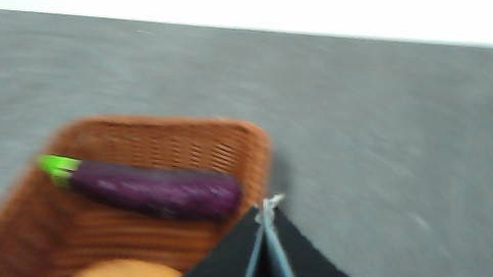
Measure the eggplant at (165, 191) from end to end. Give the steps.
Physical size ≈ 14.9 cm
Endpoints: (53, 180), (239, 199)
Size in pixels = √((239 - 53)² + (199 - 180)²) = 187 px
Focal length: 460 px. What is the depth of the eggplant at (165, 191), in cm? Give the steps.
Distance from the camera = focal length × physical size / size in pixels = 460 × 14.9 / 187 = 36.7 cm
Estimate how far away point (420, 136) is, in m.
0.513
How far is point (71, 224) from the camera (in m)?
0.384
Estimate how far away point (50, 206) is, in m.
0.369
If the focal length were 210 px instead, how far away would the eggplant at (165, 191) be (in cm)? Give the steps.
Distance from the camera = focal length × physical size / size in pixels = 210 × 14.9 / 187 = 16.7 cm
